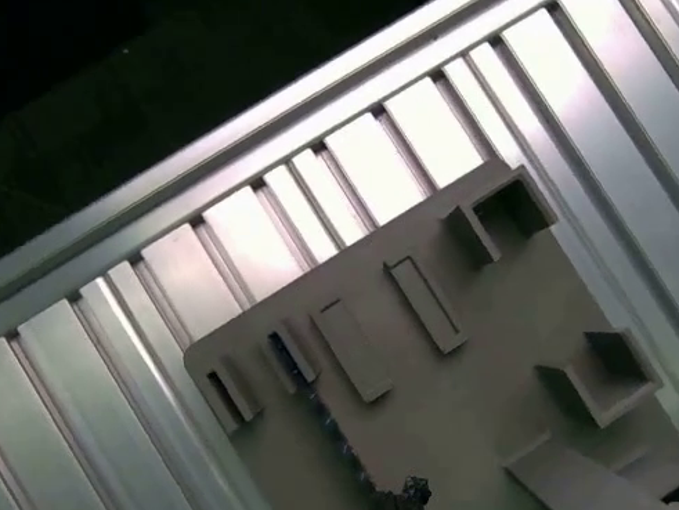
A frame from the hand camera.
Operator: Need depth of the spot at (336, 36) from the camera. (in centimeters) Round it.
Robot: 111
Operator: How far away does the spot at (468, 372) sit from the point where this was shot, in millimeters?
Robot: 289
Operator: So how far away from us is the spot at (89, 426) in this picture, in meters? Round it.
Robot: 0.30
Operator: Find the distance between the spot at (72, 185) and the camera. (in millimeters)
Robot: 1091
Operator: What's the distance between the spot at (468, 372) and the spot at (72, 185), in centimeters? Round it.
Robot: 101
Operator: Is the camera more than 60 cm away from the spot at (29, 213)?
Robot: Yes.
